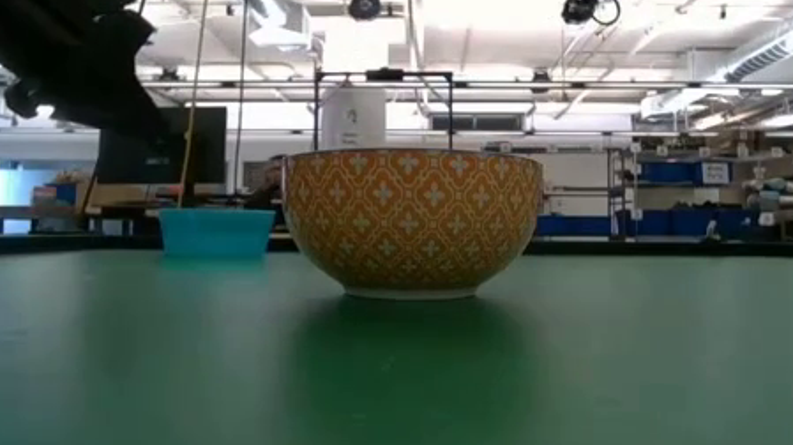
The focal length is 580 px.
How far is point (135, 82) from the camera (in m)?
0.457
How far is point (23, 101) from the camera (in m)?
0.475
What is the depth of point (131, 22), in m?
0.399
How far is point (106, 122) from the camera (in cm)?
48.7
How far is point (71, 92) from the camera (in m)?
0.476
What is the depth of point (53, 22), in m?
0.422
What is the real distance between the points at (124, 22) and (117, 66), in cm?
3.2
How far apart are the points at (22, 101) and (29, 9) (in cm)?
9.9
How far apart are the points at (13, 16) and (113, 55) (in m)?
0.084
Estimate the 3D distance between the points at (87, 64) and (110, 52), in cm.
1.7
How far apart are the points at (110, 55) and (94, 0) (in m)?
0.091
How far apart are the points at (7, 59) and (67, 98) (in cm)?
6.2
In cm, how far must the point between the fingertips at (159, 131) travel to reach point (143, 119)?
3.6
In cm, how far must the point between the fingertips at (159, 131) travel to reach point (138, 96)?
4.8
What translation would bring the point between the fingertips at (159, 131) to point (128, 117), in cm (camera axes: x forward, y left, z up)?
-4.7, 0.3, 0.8
